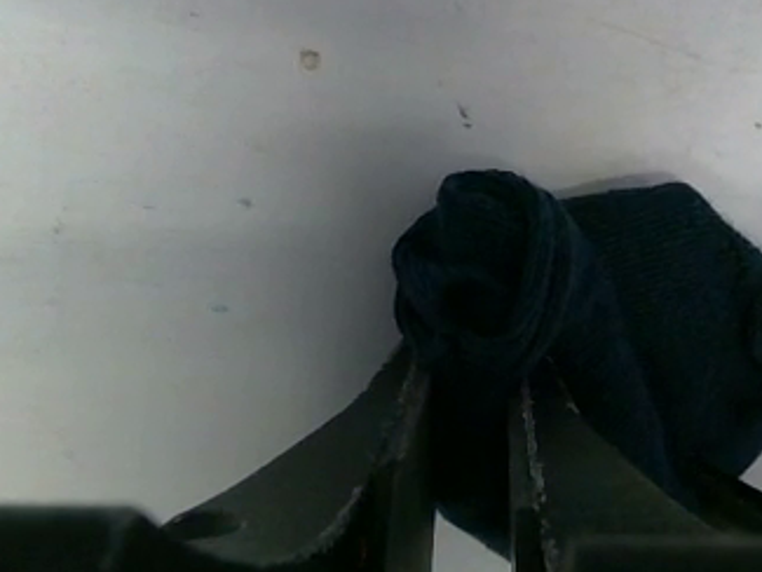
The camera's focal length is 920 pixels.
Centering the tool tip on the navy fabric sock at pixel <683, 343> calls for a sideways translation of 36 mm right.
Along the tool axis, the navy fabric sock at pixel <683, 343> sits beyond the tool tip by 12 mm.
